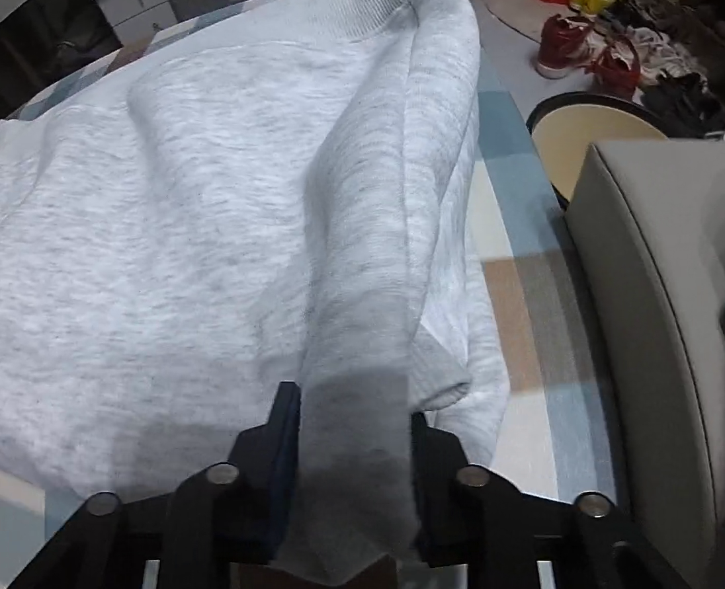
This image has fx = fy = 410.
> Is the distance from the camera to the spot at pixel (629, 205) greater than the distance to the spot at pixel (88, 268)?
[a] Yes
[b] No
[b] No
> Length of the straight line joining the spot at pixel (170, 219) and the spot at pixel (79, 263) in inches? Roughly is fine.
2 inches
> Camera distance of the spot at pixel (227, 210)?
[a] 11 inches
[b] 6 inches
[b] 6 inches
